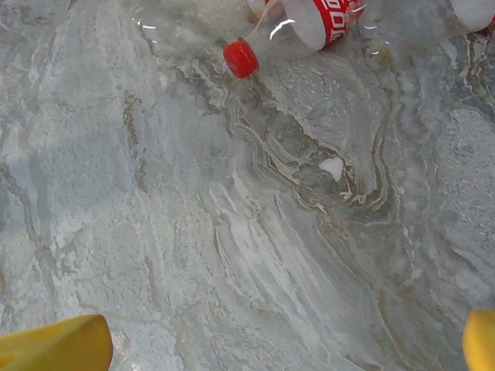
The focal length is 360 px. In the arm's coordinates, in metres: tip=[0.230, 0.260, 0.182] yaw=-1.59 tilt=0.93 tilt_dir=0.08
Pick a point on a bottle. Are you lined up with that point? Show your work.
Bottle: pixel (418, 10)
Where the gripper would land if lowered vertically: (321, 361)
Error right in the picture ≈ 0.117 m
Error up in the picture ≈ 0.317 m
Picture right, in the arm's axes = (cos(yaw), sin(yaw)) = (cos(-1.59), sin(-1.59)) = (-0.019, -1.000)
Picture up, in the arm's axes = (-sin(yaw), cos(yaw)) = (1.000, -0.019)
Move = error right × picture right + error up × picture up = 0.117 × (-0.019, -1.000) + 0.317 × (1.000, -0.019) = (0.315, -0.123) m
New position = tip + move = (0.230, 0.260) + (0.315, -0.123) = (0.545, 0.137) m
Distance to move = √(0.315² + (-0.123)²) = 0.338 m
Lined up (within 0.02 m)? 0.338 ≥ 0.02, so no
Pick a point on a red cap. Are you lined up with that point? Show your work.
Red cap: pixel (239, 56)
Where the gripper would land if lowered vertically: (321, 361)
Error right in the picture ≈ -0.054 m
Error up in the picture ≈ 0.237 m
Picture right, in the arm's axes = (cos(yaw), sin(yaw)) = (cos(-1.59), sin(-1.59)) = (-0.019, -1.000)
Picture up, in the arm's axes = (-sin(yaw), cos(yaw)) = (1.000, -0.019)
Move = error right × picture right + error up × picture up = -0.054 × (-0.019, -1.000) + 0.237 × (1.000, -0.019) = (0.238, 0.049) m
New position = tip + move = (0.230, 0.260) + (0.238, 0.049) = (0.468, 0.309) m
Distance to move = √(0.238² + 0.049²) = 0.243 m
Lined up (within 0.02 m)? 0.243 ≥ 0.02, so no
